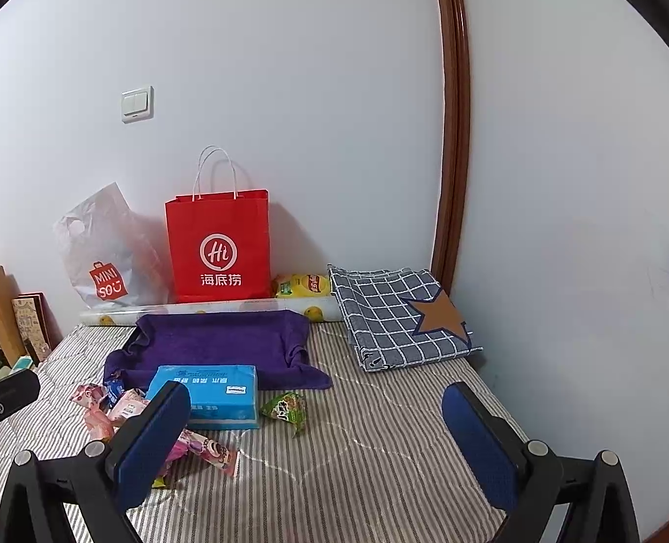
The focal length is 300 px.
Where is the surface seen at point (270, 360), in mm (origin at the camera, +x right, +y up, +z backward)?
(-112, -158, -511)

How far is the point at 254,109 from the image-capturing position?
620 millimetres

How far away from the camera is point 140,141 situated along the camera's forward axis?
582 millimetres

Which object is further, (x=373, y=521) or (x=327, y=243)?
(x=327, y=243)

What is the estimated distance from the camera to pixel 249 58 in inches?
22.29

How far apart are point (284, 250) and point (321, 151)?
0.868 feet

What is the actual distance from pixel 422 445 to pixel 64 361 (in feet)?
2.265

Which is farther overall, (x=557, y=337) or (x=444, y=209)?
(x=444, y=209)

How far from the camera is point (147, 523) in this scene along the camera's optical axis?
19.2cm

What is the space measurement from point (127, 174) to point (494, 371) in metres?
1.008

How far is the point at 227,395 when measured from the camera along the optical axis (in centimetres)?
34.8

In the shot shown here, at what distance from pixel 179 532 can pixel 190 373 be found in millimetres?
227

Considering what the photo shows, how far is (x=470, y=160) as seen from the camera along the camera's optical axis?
2.239 feet

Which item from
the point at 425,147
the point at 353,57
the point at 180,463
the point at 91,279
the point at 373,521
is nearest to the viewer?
the point at 373,521

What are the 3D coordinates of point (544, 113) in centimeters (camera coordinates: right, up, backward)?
(39.4, 30.5, -40.5)

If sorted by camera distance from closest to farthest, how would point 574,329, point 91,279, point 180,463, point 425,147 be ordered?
point 180,463, point 574,329, point 91,279, point 425,147

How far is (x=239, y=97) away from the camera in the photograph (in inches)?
23.63

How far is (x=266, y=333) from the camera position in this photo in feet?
1.956

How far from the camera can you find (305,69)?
0.603 meters

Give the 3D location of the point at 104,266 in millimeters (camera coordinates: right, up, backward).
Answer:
(-517, 23, -539)

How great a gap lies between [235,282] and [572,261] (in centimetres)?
67.7

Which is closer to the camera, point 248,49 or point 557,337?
point 557,337

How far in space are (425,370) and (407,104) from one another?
62.8 centimetres
